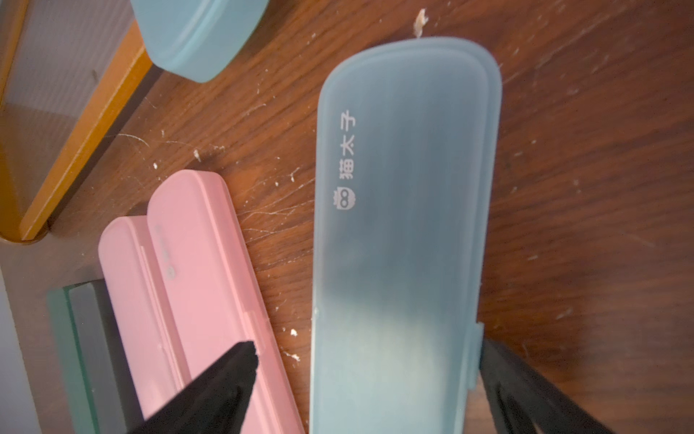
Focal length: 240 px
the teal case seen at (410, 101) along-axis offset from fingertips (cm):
3
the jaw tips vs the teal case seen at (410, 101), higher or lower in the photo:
lower
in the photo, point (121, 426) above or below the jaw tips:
below
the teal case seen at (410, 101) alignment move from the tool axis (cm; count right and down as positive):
(+2, -8)
